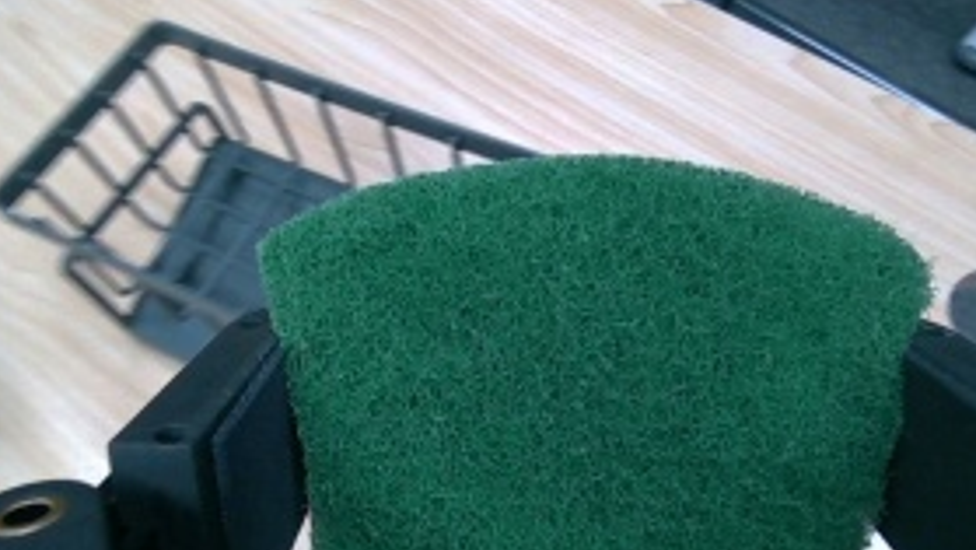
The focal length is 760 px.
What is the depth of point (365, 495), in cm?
8.2
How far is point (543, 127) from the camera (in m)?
0.38
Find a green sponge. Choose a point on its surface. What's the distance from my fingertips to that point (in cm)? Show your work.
Where the fingertips would meet: at (580, 369), depth ≈ 11.2 cm
Green sponge: at (596, 334), depth ≈ 8.2 cm
Ahead = object depth − fingertip depth = 8.2 − 11.2 = -3.0 cm
Right of the fingertips ≈ -0.1 cm
Down from the fingertips ≈ -0.6 cm
Distance = √(ahead² + right² + down²) = √((-3.0)² + (-0.1)² + (-0.6)²) = 3.1 cm
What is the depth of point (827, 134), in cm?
36.7
